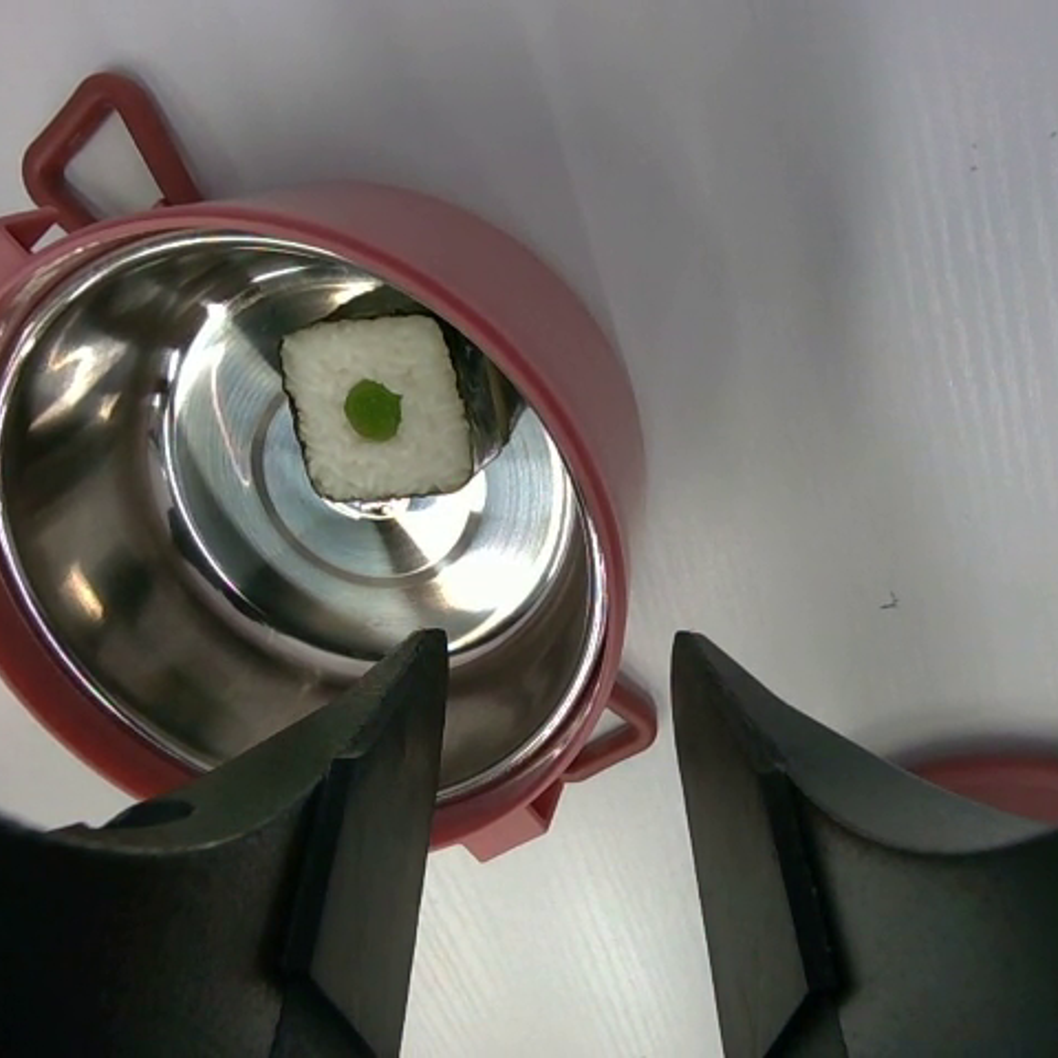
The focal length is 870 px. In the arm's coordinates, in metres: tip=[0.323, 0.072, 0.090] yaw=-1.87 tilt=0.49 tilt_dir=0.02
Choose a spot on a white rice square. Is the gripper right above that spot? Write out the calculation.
White rice square: pixel (393, 351)
Where the gripper would land: (579, 581)
Offset right in the picture ≈ -0.044 m
Offset up in the picture ≈ 0.041 m
Picture right, in the arm's axes = (cos(yaw), sin(yaw)) = (cos(-1.87), sin(-1.87)) = (-0.295, -0.956)
Picture up, in the arm's axes = (-sin(yaw), cos(yaw)) = (0.956, -0.295)
Move = offset right × picture right + offset up × picture up = -0.044 × (-0.295, -0.956) + 0.041 × (0.956, -0.295) = (0.052, 0.030) m
Target = tip + move = (0.323, 0.072) + (0.052, 0.030) = (0.375, 0.102) m
Distance to move = √(0.052² + 0.030²) = 0.060 m
Lined up (within 0.02 m)? 0.060 ≥ 0.02, so no
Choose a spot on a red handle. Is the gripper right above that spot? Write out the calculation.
Red handle: pixel (109, 93)
Where the gripper would land: (579, 581)
Offset right in the picture ≈ -0.114 m
Offset up in the picture ≈ 0.094 m
Picture right, in the arm's axes = (cos(yaw), sin(yaw)) = (cos(-1.87), sin(-1.87)) = (-0.295, -0.956)
Picture up, in the arm's axes = (-sin(yaw), cos(yaw)) = (0.956, -0.295)
Move = offset right × picture right + offset up × picture up = -0.114 × (-0.295, -0.956) + 0.094 × (0.956, -0.295) = (0.123, 0.081) m
Target = tip + move = (0.323, 0.072) + (0.123, 0.081) = (0.446, 0.153) m
Distance to move = √(0.123² + 0.081²) = 0.147 m
Lined up (within 0.02 m)? 0.147 ≥ 0.02, so no
